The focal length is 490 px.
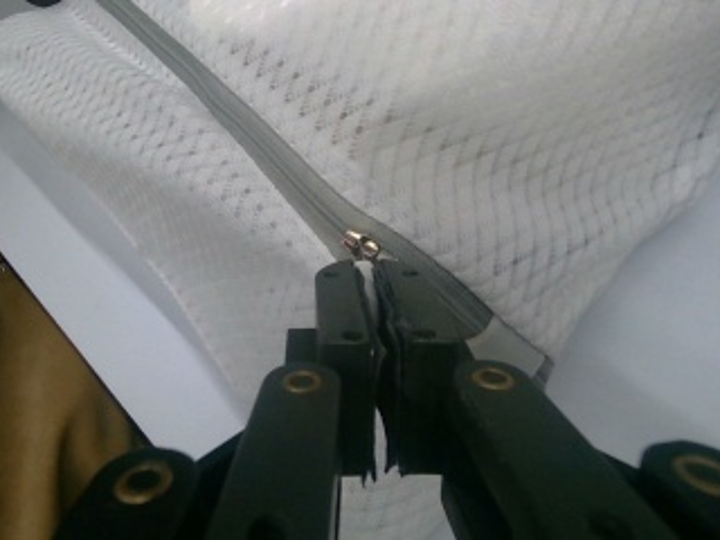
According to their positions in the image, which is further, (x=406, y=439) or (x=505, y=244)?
(x=505, y=244)

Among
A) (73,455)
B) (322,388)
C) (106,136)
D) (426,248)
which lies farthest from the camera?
(73,455)

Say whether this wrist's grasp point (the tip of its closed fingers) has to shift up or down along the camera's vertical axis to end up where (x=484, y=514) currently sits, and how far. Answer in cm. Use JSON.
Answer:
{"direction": "down", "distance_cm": 2.3}

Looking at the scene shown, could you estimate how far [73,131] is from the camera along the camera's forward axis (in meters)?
0.178

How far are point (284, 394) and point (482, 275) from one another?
0.278 ft

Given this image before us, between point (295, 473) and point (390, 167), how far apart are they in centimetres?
9.7

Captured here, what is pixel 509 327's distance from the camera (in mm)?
145

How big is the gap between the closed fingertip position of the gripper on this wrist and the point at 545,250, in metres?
0.062

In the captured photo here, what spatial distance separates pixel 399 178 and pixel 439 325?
0.207 feet

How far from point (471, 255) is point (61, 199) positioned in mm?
216

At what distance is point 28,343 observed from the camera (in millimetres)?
240

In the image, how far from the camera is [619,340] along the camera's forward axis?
17.9 centimetres

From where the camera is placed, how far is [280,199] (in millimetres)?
151

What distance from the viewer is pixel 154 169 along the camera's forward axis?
166 millimetres

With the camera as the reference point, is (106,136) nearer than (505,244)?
No

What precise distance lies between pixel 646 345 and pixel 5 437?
0.273m

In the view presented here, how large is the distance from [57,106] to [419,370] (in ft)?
0.599

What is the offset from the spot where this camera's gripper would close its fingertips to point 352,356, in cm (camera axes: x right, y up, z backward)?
(-0.2, -0.7, 3.6)

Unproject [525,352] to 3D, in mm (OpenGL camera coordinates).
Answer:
(48, -24, -147)

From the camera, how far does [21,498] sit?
0.671 ft

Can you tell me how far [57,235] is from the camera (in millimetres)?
235

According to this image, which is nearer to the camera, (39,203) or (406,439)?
(406,439)

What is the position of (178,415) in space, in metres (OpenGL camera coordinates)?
(-0.075, -0.060, -0.196)

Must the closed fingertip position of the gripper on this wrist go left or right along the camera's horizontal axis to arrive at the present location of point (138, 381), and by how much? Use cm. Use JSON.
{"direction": "left", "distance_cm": 9.6}

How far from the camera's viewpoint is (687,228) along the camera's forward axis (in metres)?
0.185

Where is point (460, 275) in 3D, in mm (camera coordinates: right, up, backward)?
(27, -2, -136)

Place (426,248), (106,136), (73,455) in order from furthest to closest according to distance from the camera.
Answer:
(73,455) → (106,136) → (426,248)
